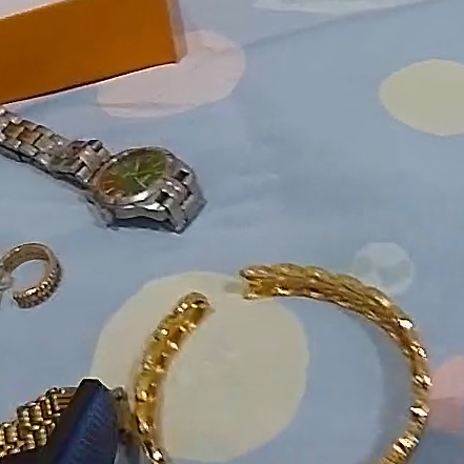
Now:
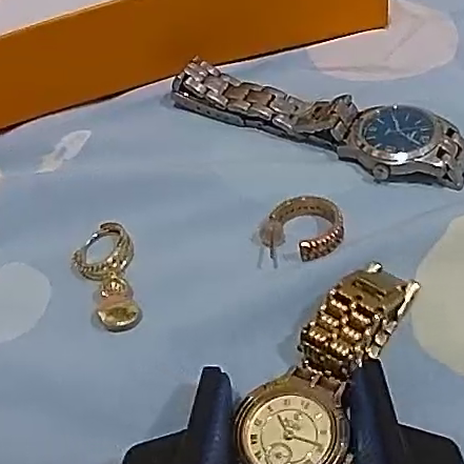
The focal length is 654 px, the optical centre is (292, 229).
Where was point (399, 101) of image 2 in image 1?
[147, 142]
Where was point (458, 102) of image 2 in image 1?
[203, 141]
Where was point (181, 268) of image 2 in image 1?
out of view
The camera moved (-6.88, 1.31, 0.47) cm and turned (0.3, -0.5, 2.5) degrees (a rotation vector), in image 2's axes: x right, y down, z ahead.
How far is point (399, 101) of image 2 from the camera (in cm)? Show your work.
Same point in image 1: (147, 142)
Lens distortion: small
Without the rotation = (147, 142) rotated by (-0.3, 0.5, -2.5) degrees = (149, 152)
Shift in x = 149 − 399 = -250 px
Pixels from centre = 149 − 292 = -143 px
Depth = (focal length × move right − pixels from centre × move ahead) ÷ shift = (654 × (-6.88) − (-143) × 0.47) ÷ (-250) = (-4499.52 − (-67.21)) ÷ (-250) = -4432.31 ÷ (-250) = 17.7 cm
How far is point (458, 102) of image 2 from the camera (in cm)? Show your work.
Same point in image 1: (203, 141)
Lens distortion: too large to triangulate
Depth ≈ 17.7 cm
